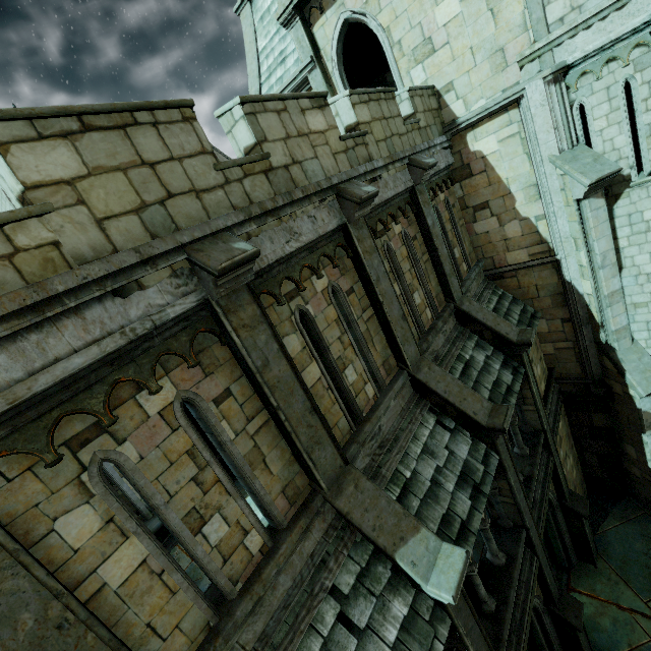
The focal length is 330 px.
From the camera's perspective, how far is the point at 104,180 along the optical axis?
337 centimetres

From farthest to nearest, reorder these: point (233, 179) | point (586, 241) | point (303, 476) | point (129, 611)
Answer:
point (586, 241), point (303, 476), point (233, 179), point (129, 611)

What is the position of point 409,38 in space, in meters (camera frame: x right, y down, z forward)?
(2.47, -8.47, 9.59)

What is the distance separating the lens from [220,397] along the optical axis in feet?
13.9

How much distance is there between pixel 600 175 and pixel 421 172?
14.8 ft

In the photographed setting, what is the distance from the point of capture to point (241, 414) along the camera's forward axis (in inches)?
175

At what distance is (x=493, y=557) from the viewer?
7.24 m

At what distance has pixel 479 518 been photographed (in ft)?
19.6

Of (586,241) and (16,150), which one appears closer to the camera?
(16,150)

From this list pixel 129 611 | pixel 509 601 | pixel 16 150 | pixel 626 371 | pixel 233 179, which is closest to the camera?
pixel 16 150

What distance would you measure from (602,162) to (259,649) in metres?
12.2

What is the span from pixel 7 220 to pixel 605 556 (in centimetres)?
1756

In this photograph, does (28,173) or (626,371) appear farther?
(626,371)

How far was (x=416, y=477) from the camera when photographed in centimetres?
618

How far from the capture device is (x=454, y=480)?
6328 millimetres

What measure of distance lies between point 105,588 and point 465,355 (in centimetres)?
830

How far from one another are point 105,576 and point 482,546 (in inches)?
353

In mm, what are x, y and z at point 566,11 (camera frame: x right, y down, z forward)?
(5658, -7381, 7656)

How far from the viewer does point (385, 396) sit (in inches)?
257

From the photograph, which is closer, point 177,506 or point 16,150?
point 16,150

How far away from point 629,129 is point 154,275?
11.4 meters

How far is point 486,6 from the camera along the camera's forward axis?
836cm

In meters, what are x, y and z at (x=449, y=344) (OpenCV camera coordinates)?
(3.35, 0.51, 8.81)
